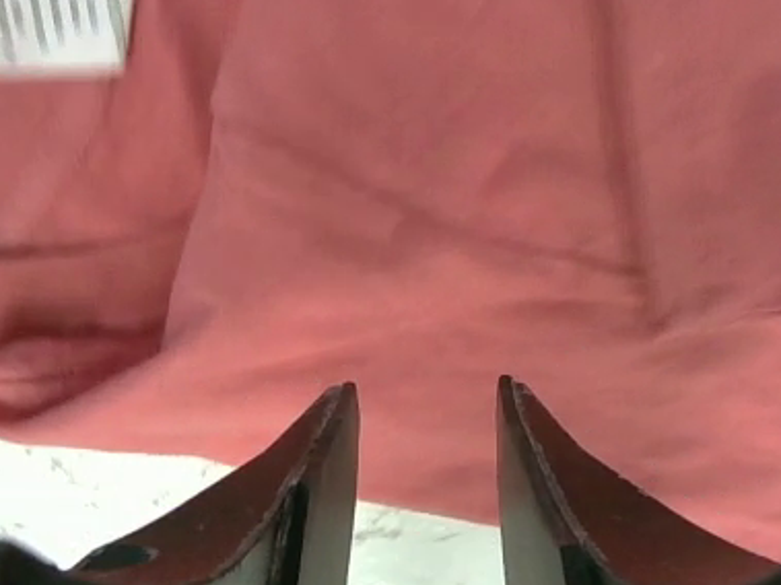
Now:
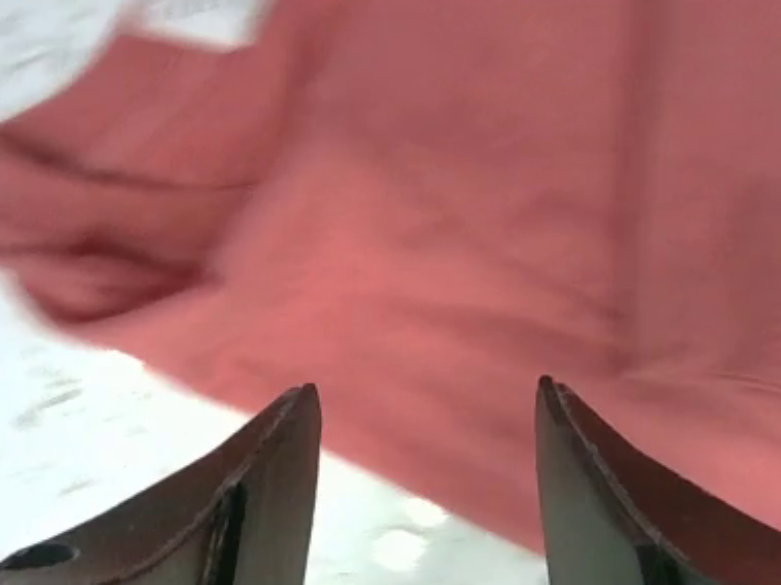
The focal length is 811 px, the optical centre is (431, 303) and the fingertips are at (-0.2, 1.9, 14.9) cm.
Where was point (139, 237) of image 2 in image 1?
[72, 310]
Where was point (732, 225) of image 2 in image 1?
[748, 141]
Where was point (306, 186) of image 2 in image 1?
[239, 209]
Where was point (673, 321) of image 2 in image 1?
[698, 263]
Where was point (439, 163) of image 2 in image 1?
[386, 148]
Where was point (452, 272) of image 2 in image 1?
[429, 270]
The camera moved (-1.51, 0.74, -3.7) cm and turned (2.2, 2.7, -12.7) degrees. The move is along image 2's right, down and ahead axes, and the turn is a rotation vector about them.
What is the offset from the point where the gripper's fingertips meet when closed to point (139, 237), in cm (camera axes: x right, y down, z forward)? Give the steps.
Match in image 1: (72, 310)
Lens distortion: small
With the camera's turn undone = (72, 310) rotated by (-2.2, -2.7, 12.7) degrees = (30, 256)
Disparity in x = 30 − 139 = -109 px
Pixels from centre = 30 − 431 = -401 px
Depth = (focal length × move right − pixels from centre × move ahead) ÷ disparity = (811 × (-1.51) − (-401) × (-3.7)) ÷ (-109) = (-1224.61 − 1483.7) ÷ (-109) = -2708.31 ÷ (-109) = 24.8 cm
Right of the camera = (x − centre x) × depth ÷ focal length = (139 − 431) × 24.8 ÷ 811 = -8.9 cm
Down from the camera = (y − centre y) × depth ÷ focal length = (237 − 303) × 24.8 ÷ 811 = -2.0 cm
From the fingertips = (right, down, depth) − fingertips = (-8.9, -2.0, 24.8) − (-0.2, 1.9, 14.9) = (-8.7, -3.9, 9.9) cm
Between the fingers? no
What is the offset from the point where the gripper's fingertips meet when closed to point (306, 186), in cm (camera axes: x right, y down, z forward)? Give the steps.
Match in image 1: (239, 209)
Lens distortion: small
With the camera's turn undone = (239, 209) rotated by (-2.2, -2.7, 12.7) degrees = (222, 195)
Disparity in x = 222 − 306 = -84 px
Pixels from centre = 222 − 431 = -209 px
Depth = (focal length × move right − pixels from centre × move ahead) ÷ disparity = (811 × (-1.51) − (-209) × (-3.7)) ÷ (-84) = (-1224.61 − 773.3) ÷ (-84) = -1997.91 ÷ (-84) = 23.8 cm
Right of the camera = (x − centre x) × depth ÷ focal length = (306 − 431) × 23.8 ÷ 811 = -3.7 cm
Down from the camera = (y − centre y) × depth ÷ focal length = (186 − 303) × 23.8 ÷ 811 = -3.4 cm
From the fingertips = (right, down, depth) − fingertips = (-3.7, -3.4, 23.8) − (-0.2, 1.9, 14.9) = (-3.5, -5.3, 8.9) cm
Between the fingers? no
